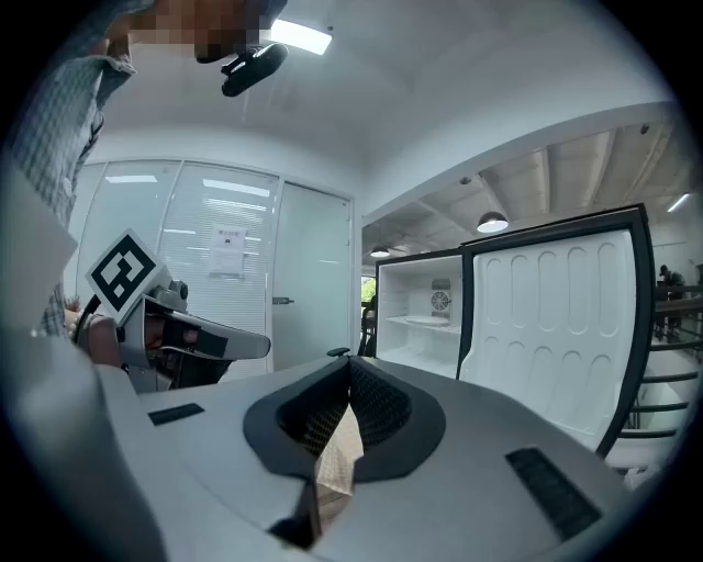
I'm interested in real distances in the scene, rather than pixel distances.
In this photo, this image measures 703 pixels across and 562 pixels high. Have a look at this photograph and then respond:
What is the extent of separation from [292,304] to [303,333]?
33.7cm

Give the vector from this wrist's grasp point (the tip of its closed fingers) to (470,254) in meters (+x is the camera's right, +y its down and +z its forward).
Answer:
(0.301, -0.113, 0.248)

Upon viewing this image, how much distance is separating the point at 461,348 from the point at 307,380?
43.7 centimetres

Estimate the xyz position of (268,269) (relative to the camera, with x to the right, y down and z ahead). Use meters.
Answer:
(-0.813, -0.090, 1.544)

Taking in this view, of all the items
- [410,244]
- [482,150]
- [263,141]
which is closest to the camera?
[482,150]

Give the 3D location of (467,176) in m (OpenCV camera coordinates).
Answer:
(1.001, -0.882, 1.123)

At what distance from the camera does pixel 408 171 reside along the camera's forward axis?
1535 mm

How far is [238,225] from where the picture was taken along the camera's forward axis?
1.392 m

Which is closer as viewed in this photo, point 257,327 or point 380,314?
point 380,314

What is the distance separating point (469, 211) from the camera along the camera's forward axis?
297.5 cm

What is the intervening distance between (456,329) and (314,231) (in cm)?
172.9

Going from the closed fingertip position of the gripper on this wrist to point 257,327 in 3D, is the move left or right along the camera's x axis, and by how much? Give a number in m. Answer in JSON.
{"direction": "left", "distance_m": 0.895}

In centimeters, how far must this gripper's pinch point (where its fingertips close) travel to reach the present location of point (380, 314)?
63.0

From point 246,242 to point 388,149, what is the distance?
2026mm

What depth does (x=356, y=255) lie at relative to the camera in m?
2.085

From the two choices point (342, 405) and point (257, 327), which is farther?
point (257, 327)

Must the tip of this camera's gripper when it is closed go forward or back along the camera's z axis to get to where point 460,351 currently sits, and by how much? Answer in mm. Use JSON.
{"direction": "forward", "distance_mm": 256}

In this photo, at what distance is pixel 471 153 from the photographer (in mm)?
934

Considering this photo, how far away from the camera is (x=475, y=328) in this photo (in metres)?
0.333

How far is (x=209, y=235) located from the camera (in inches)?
48.57

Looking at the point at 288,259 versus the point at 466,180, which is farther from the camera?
the point at 466,180

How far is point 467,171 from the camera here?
108.1cm

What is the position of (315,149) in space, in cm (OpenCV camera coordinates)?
(-46.2, -169.9, 184.8)

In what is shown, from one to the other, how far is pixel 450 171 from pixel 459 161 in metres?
0.117

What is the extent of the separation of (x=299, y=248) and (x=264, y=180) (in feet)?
2.788

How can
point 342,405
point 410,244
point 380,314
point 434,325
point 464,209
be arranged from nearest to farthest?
point 342,405
point 434,325
point 380,314
point 464,209
point 410,244

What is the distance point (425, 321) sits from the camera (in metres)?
0.594
